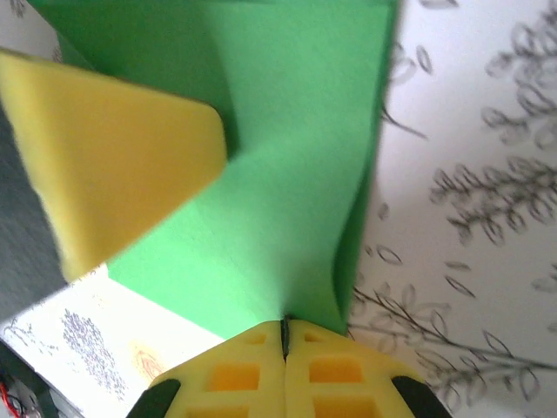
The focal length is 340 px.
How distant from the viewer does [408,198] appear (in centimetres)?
6.3

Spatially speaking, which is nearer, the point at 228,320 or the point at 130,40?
the point at 130,40

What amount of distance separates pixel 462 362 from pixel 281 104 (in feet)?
0.213

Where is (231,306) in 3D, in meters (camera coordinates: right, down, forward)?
(-0.015, 0.029, 0.102)

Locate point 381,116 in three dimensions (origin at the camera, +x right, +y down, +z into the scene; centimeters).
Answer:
(1.8, -1.6, 6.0)

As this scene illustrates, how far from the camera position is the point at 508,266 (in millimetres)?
58

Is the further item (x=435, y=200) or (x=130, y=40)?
(x=130, y=40)

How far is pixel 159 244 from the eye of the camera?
110 mm

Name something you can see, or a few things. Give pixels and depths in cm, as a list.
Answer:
- paper [287,174]: 7.4 cm

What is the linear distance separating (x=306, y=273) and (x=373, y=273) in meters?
0.016

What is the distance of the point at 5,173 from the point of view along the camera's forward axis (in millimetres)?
48

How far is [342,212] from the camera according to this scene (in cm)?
7.0

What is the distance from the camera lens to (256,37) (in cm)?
6.6

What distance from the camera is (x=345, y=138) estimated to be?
0.212 ft

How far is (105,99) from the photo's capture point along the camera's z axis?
0.053 metres

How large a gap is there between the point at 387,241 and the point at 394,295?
1.3 cm

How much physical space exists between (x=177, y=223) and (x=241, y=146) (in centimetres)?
3.7
